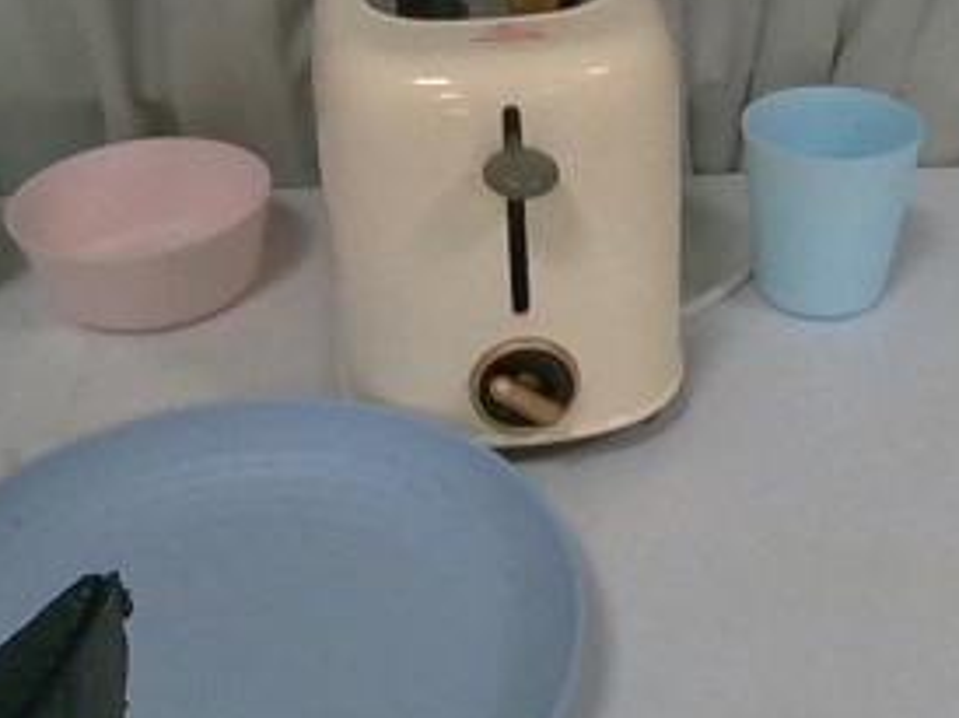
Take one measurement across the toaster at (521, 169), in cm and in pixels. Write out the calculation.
Real size ≈ 12.7 cm
Edges: (320, 169), (680, 169)
Apparent size = 680 - 320 = 360 px
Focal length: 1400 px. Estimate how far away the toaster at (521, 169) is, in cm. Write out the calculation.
Depth = focal length · real size / apparent size = 1400 · 12.7 / 360 = 49.4 cm
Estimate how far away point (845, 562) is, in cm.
48.5
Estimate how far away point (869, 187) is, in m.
0.573
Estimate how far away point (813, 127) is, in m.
0.631
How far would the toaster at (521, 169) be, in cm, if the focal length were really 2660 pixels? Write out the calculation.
Depth = focal length · real size / apparent size = 2660 · 12.7 / 360 = 93.8 cm
